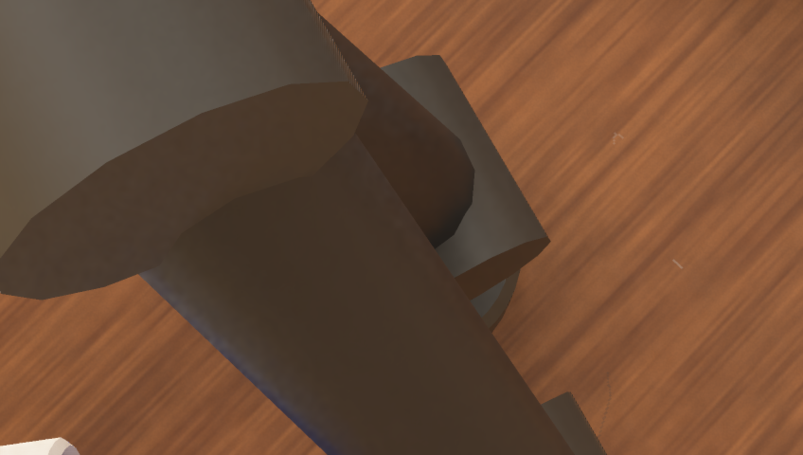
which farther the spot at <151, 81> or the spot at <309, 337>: The spot at <309, 337>
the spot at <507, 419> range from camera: 304 mm
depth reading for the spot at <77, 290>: 213 mm
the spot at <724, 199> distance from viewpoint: 527 mm
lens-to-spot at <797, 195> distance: 527 mm
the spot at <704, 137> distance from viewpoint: 532 mm
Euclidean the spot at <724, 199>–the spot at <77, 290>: 356 mm
